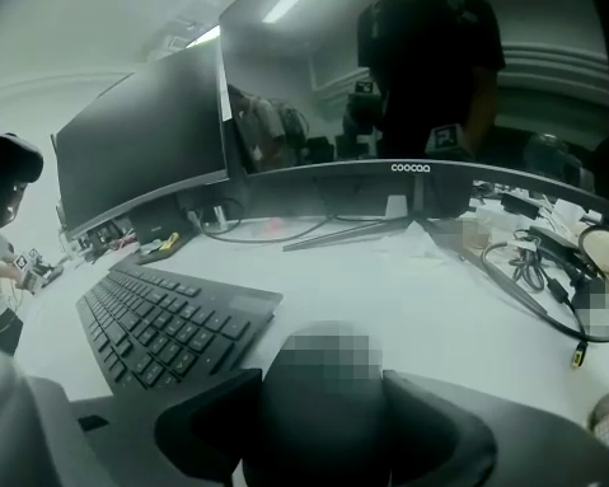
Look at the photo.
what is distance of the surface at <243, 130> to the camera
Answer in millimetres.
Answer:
roughly 336 mm
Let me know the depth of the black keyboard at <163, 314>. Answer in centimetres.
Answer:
roughly 15.0 cm
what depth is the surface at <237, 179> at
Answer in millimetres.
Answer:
roughly 380 mm
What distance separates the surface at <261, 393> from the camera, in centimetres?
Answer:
roughly 8.6 cm
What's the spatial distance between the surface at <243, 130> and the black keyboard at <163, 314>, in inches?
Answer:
roughly 13.0 in
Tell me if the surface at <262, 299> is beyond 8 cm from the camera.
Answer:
yes
